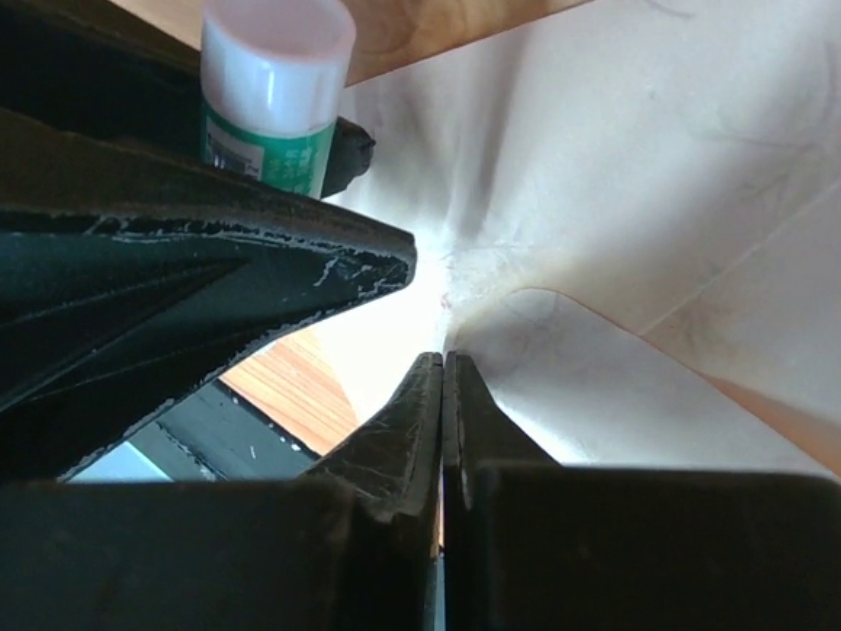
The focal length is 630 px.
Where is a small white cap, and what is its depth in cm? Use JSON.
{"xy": [279, 23], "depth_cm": 7.9}
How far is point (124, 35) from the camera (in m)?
0.09
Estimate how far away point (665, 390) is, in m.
0.12
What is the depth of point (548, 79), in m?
0.10
